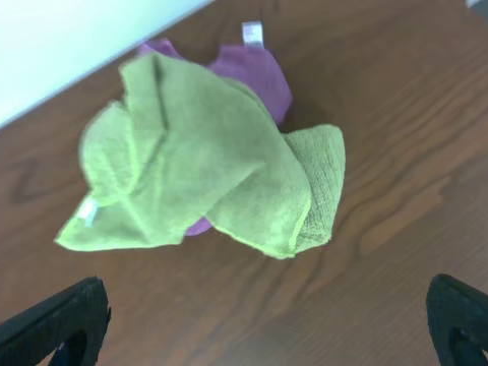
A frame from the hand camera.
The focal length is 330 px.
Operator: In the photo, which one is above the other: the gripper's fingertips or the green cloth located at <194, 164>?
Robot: the green cloth located at <194, 164>
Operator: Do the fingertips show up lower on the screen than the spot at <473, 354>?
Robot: no
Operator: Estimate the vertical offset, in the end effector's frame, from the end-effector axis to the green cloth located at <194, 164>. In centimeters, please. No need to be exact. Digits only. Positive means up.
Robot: -3
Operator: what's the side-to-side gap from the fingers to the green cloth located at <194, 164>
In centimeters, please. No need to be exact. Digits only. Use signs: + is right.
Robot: -6
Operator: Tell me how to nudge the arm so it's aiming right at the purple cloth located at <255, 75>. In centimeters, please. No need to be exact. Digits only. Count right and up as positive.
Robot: [-1, 3]
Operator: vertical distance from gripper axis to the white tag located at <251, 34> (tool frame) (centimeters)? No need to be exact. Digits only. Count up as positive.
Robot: 7
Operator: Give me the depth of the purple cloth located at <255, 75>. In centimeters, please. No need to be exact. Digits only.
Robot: 35
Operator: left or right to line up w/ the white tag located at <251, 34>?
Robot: left
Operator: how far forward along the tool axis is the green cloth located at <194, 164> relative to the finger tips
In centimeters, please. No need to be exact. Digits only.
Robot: 18
